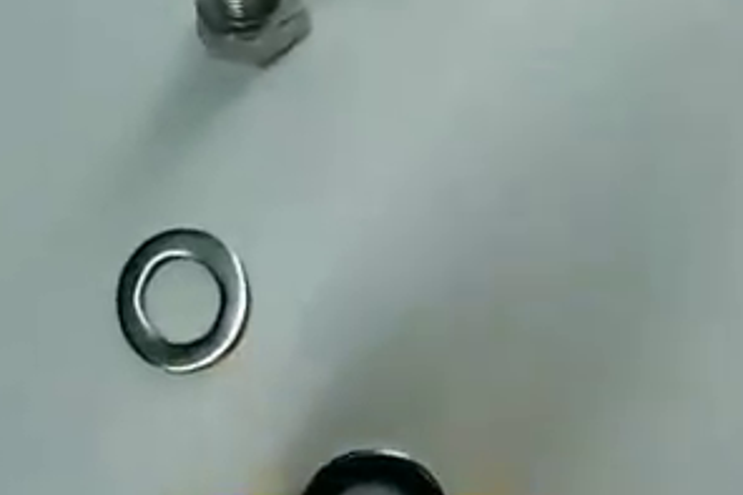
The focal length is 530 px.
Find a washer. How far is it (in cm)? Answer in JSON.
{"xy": [197, 247], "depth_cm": 13.1}
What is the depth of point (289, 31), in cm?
13.4
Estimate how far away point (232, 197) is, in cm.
13.3
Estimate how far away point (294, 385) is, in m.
0.13
